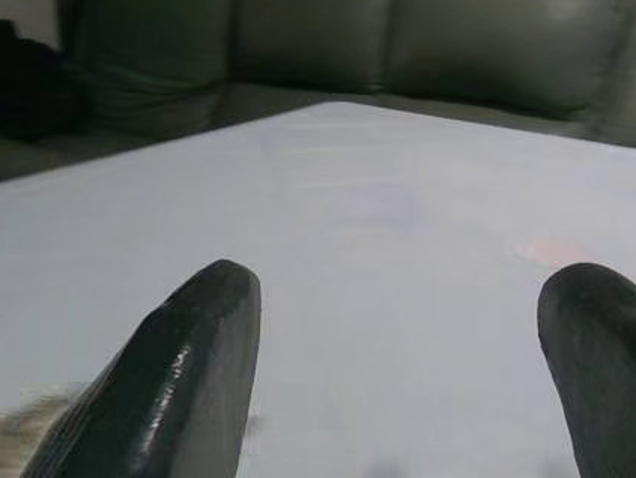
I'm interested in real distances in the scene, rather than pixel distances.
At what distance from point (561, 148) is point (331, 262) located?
56.5 cm

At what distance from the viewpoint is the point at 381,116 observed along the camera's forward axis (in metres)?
0.84

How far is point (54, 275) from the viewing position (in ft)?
1.14

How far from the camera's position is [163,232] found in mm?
413

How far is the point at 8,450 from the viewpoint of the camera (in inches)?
8.67

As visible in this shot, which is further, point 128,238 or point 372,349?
point 128,238

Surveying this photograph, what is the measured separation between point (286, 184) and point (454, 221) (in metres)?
0.15

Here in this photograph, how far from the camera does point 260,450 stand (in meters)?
0.23

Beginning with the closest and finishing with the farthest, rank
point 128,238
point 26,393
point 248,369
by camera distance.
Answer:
point 248,369
point 26,393
point 128,238

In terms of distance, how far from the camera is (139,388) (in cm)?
6.4

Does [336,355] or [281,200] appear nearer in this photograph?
[336,355]

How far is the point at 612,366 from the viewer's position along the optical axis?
0.07 metres

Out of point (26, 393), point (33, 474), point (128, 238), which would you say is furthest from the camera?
point (128, 238)

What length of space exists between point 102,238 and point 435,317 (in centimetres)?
21.7

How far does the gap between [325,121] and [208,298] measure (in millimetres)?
741

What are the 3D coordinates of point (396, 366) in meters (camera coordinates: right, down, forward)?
(0.036, 0.059, 0.278)

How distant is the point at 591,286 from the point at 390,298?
0.26 m

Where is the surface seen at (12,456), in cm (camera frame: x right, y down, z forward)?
(-10.6, 7.6, 21.8)

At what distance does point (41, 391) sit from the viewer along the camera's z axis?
251 millimetres

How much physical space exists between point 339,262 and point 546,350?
0.28 metres

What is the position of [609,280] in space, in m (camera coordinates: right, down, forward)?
(0.043, 0.006, 0.087)

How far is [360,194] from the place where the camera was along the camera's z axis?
0.50m
